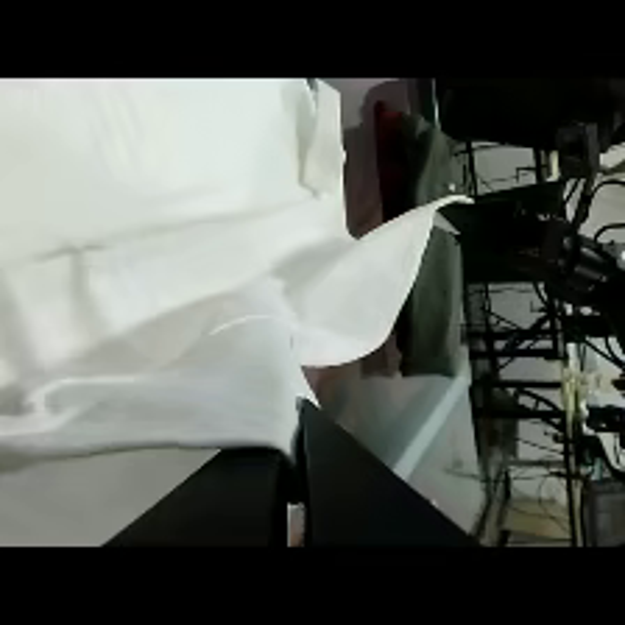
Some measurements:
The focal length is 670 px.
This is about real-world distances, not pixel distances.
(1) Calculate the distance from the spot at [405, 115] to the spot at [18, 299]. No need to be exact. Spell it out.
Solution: Sixty-seven centimetres
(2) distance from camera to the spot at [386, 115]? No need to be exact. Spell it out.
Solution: Eighty-nine centimetres
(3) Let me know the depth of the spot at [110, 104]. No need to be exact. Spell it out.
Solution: Forty-three centimetres
